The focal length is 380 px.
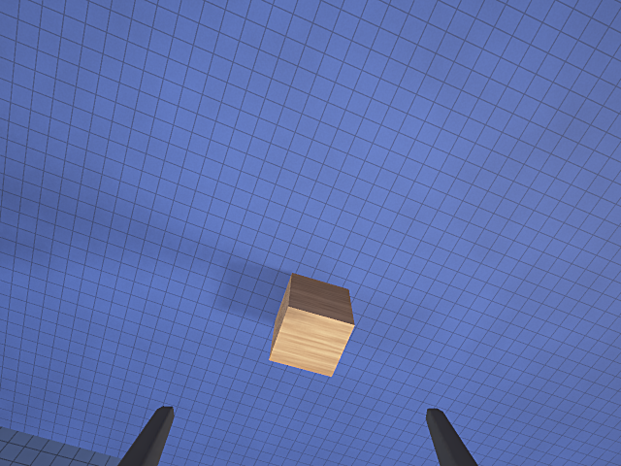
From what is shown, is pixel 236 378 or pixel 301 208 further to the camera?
pixel 236 378

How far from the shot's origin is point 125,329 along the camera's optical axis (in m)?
0.210

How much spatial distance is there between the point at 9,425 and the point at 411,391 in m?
0.253

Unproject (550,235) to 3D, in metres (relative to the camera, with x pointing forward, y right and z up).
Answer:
(0.187, 0.119, -0.001)

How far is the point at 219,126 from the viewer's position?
6.62 inches

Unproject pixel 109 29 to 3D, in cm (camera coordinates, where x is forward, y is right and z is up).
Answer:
(15.4, -8.2, 8.3)

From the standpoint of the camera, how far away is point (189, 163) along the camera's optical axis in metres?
0.175

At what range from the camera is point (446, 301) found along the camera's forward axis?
0.661ft

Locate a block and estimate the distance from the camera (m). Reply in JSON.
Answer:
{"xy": [311, 325], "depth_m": 0.170}

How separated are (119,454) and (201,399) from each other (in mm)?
76

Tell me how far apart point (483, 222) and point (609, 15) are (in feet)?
0.312

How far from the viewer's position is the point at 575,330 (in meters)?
0.208

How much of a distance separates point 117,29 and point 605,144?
216mm

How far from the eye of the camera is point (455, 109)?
0.165 metres

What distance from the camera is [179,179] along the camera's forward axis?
0.177 meters

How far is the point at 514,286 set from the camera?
0.198 metres

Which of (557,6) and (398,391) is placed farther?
(398,391)

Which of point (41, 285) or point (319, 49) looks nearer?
point (319, 49)
